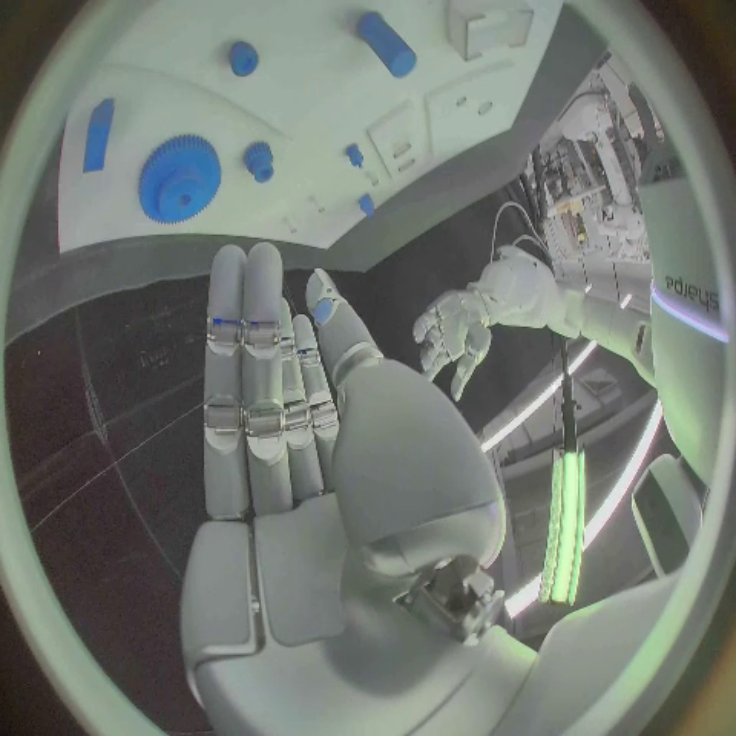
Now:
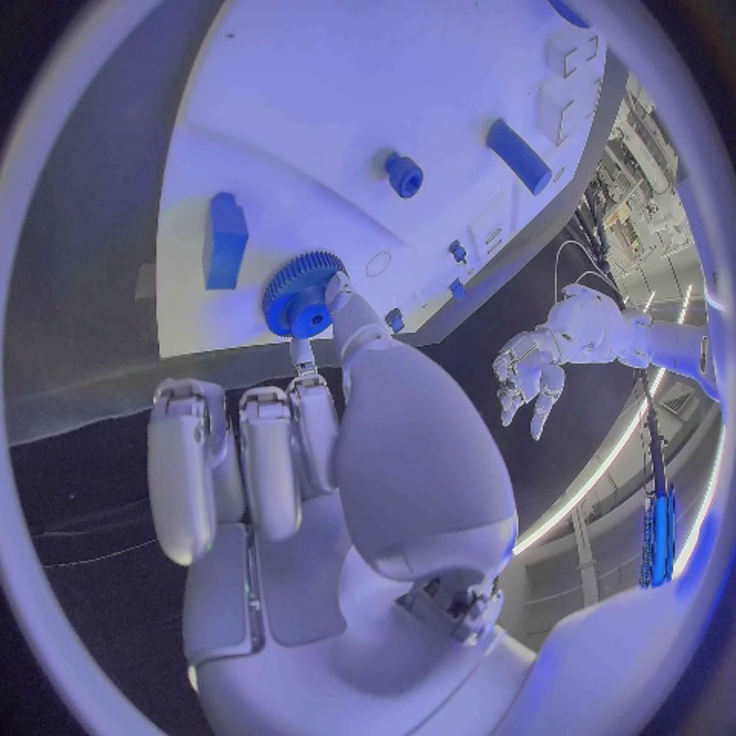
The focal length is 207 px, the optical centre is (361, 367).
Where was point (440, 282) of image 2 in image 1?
[342, 190]
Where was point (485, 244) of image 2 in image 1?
[392, 158]
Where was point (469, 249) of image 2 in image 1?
[373, 158]
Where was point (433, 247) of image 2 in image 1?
[323, 146]
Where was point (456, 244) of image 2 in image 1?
[353, 147]
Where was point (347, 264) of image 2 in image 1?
[218, 148]
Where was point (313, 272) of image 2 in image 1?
[176, 153]
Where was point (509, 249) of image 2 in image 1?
[432, 180]
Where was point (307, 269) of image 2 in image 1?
[171, 150]
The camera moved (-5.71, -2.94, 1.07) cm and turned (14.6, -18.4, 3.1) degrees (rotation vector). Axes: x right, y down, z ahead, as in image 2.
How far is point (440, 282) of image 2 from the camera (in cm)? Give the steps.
In image 1: (342, 190)
Lens distortion: too large to triangulate
Depth by eye ≈ 26.7 cm
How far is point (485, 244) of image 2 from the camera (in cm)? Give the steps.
In image 1: (392, 158)
Lens distortion: too large to triangulate
Depth by eye ≈ 21.7 cm
